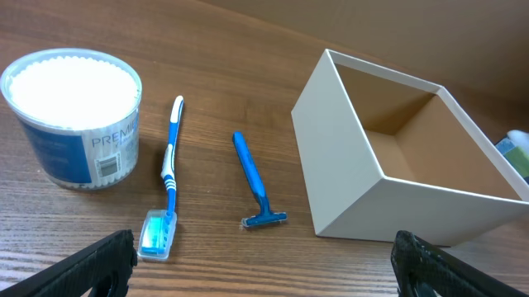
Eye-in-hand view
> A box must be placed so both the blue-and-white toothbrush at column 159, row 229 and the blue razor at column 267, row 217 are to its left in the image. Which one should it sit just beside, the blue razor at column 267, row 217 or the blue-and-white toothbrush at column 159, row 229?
The blue razor
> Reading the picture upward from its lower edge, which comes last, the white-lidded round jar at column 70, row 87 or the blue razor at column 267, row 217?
The white-lidded round jar
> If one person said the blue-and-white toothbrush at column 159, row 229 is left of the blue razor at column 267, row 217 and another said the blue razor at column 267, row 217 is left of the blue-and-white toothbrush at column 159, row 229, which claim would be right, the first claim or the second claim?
The first claim
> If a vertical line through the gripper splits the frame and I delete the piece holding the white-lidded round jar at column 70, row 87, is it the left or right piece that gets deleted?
Left
